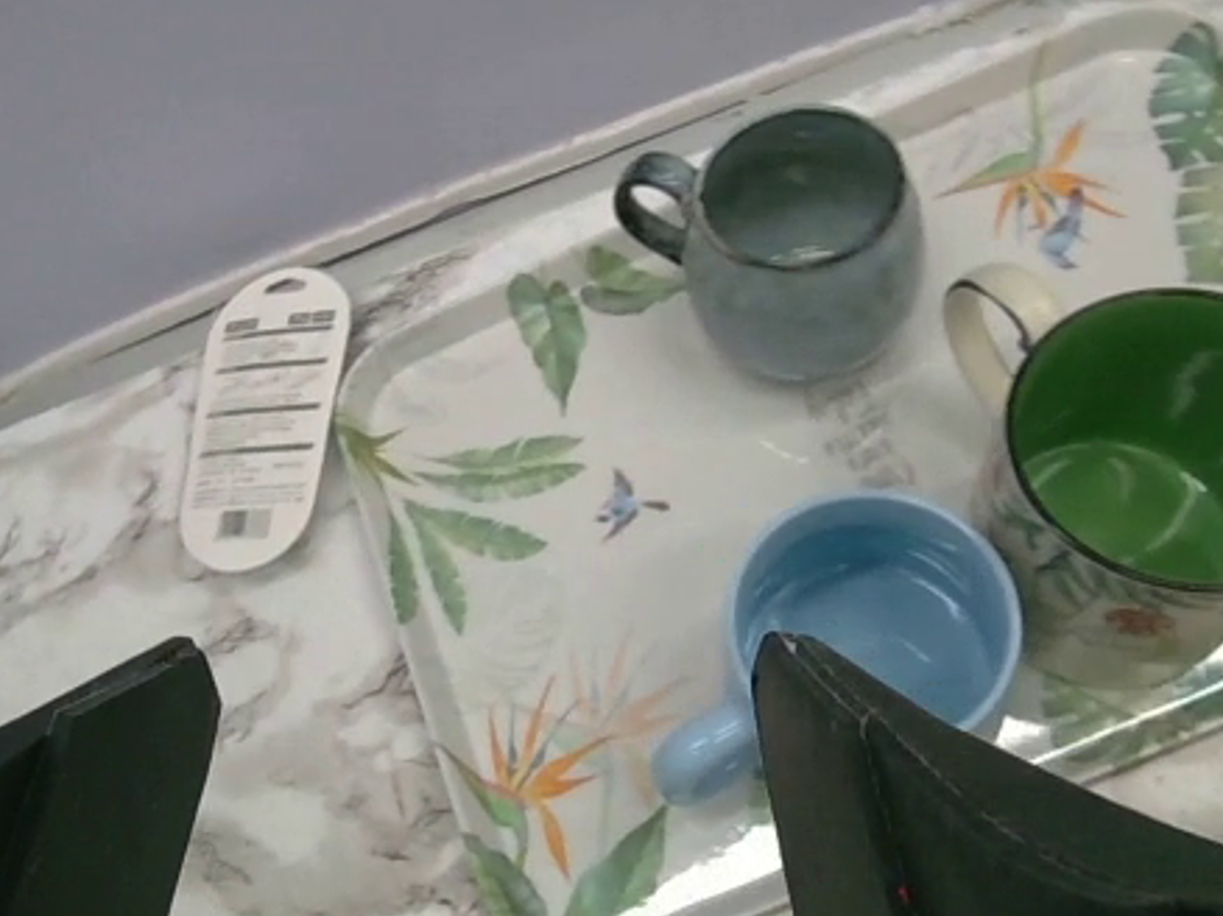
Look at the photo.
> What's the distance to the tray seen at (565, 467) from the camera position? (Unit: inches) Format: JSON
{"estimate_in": 19.4}
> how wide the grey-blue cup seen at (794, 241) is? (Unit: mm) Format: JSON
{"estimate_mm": 88}
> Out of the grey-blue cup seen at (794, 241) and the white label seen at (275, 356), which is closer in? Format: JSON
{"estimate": "grey-blue cup"}
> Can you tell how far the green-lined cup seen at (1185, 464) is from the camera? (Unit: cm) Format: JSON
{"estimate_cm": 41.1}
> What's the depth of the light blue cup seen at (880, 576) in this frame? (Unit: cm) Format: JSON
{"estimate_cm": 42.5}
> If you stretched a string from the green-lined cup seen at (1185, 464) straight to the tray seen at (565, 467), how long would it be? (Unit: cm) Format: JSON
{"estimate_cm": 24.7}
